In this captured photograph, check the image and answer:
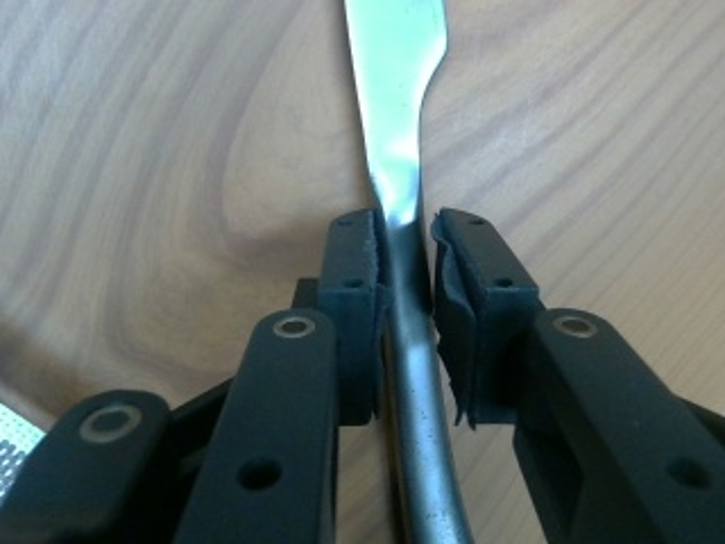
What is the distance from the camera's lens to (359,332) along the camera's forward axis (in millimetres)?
77

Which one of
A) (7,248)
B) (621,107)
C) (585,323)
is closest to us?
(585,323)

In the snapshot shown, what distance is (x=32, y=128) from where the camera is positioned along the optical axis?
9.4cm

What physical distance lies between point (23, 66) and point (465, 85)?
0.089 metres

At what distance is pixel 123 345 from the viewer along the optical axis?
10.1cm

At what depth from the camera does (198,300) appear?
10.4 cm

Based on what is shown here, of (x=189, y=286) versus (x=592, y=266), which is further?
(x=592, y=266)

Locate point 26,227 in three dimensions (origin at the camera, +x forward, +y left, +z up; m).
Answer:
(0.095, 0.065, 0.008)

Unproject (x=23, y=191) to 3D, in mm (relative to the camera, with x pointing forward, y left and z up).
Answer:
(94, 65, 15)

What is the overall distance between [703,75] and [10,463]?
0.186 metres

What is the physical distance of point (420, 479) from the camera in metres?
0.104

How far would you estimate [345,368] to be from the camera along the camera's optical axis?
0.079 metres

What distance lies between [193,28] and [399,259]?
0.061 m

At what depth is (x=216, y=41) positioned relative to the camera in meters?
0.099

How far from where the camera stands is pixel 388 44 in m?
0.095

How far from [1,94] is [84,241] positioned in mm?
30

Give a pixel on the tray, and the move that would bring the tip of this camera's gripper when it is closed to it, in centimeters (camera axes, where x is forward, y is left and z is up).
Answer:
[118, 159], offset (-1.0, 5.5, 1.8)

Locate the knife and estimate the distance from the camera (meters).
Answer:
(404, 146), 0.099 meters

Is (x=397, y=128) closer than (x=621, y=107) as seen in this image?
Yes
